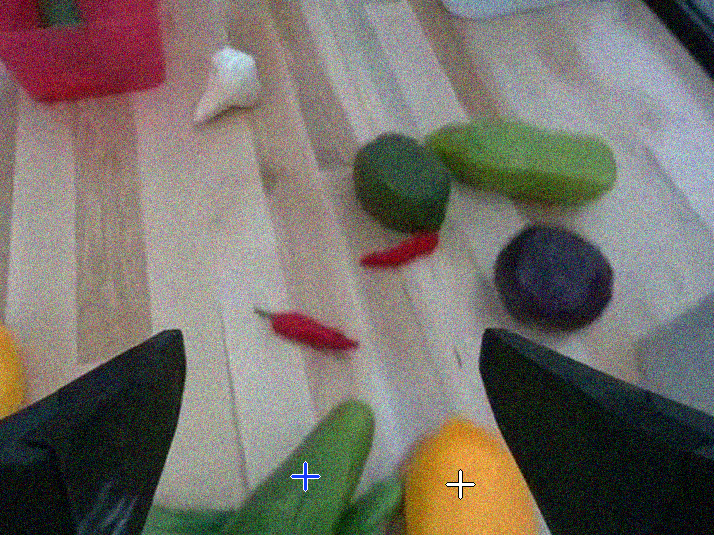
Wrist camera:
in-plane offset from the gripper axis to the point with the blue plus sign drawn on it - left 0.2 inches; down 4.7 inches
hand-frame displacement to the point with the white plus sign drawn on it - right 2.6 inches; down 4.4 inches; forward 2.9 inches
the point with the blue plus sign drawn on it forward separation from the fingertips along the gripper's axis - 3.4 inches
